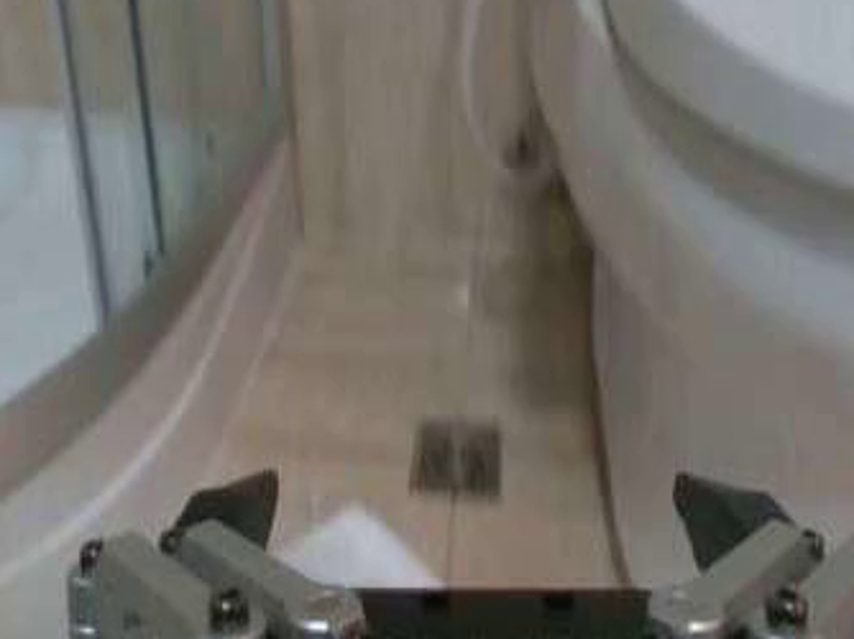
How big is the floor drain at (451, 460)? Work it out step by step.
Actual size ≈ 9.8 cm
Endpoints: (412, 460), (502, 460)
Size in the image = 502 - 412 = 90 px
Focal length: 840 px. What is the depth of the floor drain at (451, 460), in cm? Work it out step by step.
Distance from the camera = focal length · actual size / size in the image = 840 · 9.8 / 90 = 91.5 cm
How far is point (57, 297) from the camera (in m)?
0.95
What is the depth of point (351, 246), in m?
1.13
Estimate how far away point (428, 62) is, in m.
1.03
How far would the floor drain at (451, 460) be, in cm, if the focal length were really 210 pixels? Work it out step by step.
Distance from the camera = focal length · actual size / size in the image = 210 · 9.8 / 90 = 22.9 cm
